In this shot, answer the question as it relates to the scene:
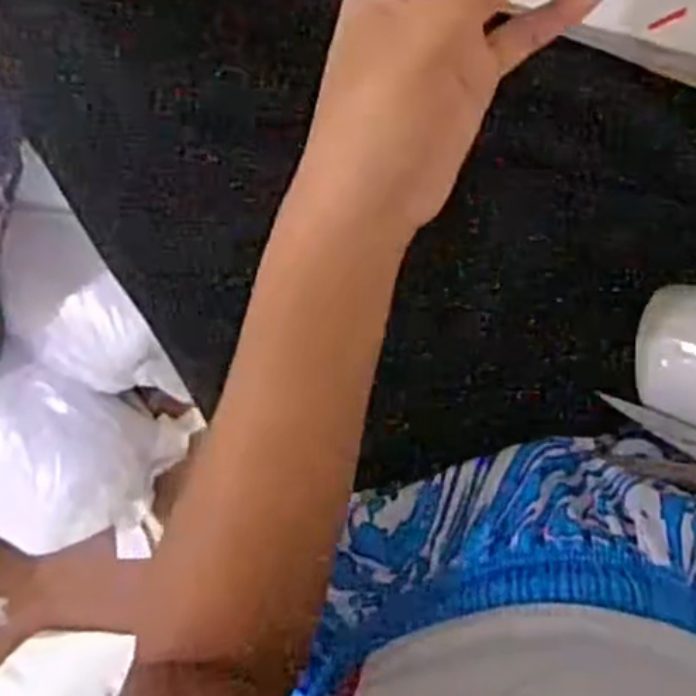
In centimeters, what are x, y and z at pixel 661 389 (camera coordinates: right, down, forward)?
(16.3, 2.2, 46.2)

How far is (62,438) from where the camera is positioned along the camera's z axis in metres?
1.327

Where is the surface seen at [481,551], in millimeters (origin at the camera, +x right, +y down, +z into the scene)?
(64, 94, 436)

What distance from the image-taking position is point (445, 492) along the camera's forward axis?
44.7cm

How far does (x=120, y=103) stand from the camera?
0.463 meters

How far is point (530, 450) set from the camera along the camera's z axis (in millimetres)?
454

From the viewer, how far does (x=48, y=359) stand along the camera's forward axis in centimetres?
130.9

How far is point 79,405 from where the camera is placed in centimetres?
134.2

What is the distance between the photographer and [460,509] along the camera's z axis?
444 millimetres

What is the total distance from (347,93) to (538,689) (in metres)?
0.252

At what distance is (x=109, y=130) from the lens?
467mm

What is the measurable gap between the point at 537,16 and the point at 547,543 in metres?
0.233

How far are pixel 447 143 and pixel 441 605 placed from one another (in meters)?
0.220

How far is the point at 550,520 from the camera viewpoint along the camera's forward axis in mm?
427

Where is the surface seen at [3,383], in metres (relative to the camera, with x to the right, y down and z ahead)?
(-0.419, 0.039, 1.281)

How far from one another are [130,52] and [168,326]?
133mm
